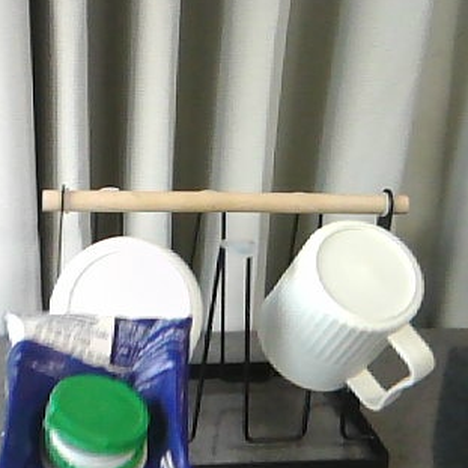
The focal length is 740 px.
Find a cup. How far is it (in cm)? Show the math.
Pixel: (346, 300)
Edge pixels: (288, 269), (429, 371)
Apparent size = √((429 - 288)² + (371 - 269)²) = 174 px
True size ≈ 10.0 cm
Distance from the camera = focal length · true size / apparent size = 740 · 10.0 / 174 = 42.5 cm
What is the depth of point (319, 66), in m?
0.63
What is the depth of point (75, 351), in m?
0.24
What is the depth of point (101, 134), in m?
0.62
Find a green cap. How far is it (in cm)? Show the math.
Pixel: (95, 422)
Edge pixels: (44, 426), (146, 426)
Apparent size = 146 - 44 = 102 px
True size ≈ 2.9 cm
Distance from the camera = focal length · true size / apparent size = 740 · 2.9 / 102 = 21.0 cm
